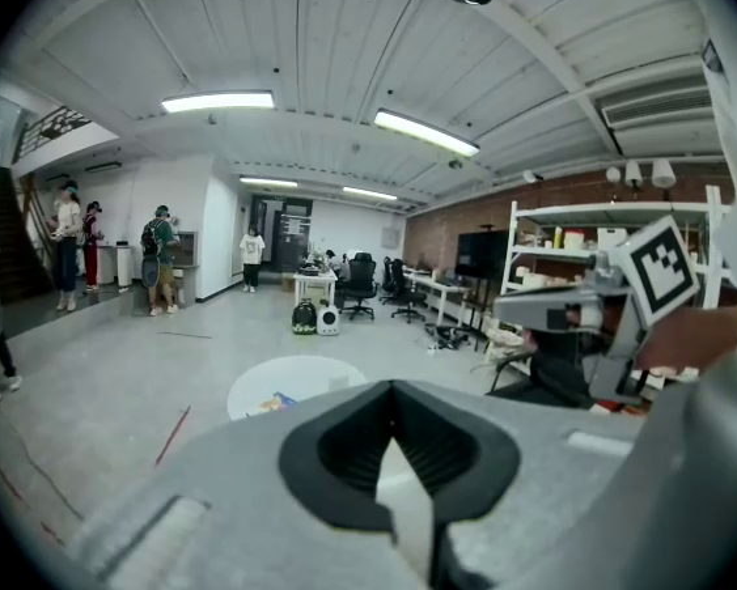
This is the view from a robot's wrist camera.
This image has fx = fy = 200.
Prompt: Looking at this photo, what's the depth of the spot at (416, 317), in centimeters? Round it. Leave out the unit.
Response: 367

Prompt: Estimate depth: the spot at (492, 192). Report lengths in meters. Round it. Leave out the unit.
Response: 2.74

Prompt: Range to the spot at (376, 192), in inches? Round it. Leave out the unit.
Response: 151

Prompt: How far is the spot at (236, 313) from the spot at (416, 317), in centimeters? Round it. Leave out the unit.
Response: 312

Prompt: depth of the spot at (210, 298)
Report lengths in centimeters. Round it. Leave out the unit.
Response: 330

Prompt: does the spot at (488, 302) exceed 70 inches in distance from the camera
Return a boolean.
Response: True

